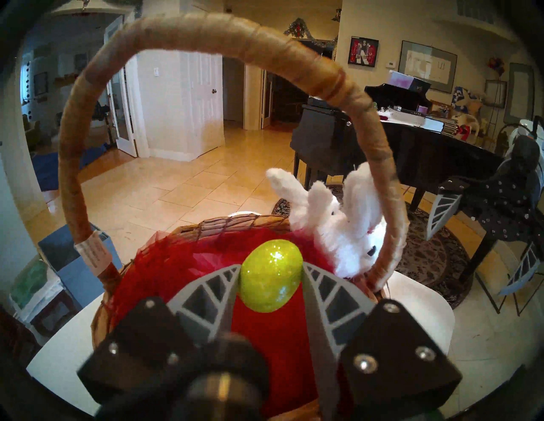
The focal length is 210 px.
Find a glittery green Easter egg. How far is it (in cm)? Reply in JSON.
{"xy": [271, 275], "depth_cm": 11.2}
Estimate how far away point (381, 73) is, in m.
2.206
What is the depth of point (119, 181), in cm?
221.5
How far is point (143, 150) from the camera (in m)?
2.886
